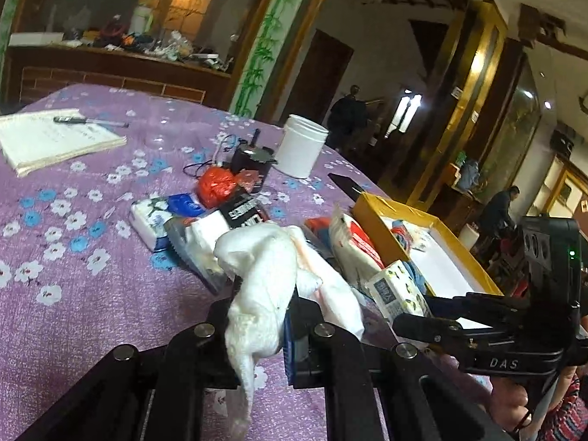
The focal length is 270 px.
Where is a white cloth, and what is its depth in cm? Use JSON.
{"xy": [264, 272], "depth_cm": 9.6}
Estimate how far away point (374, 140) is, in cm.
359.5
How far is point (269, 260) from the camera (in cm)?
10.1
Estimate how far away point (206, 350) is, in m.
0.074
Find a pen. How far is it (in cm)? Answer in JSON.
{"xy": [86, 120], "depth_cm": 38.0}
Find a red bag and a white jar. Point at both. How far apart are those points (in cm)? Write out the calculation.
Red bag: at (216, 185), depth ≈ 30.7 cm
White jar: at (301, 146), depth ≈ 48.2 cm
Gap across the image ≈ 15.4 cm
Depth gap = 48.2 - 30.7 = 17.5 cm
Total distance = √(gap across the image² + depth gap²) = √(15.4² + 17.5²) = 23.3 cm
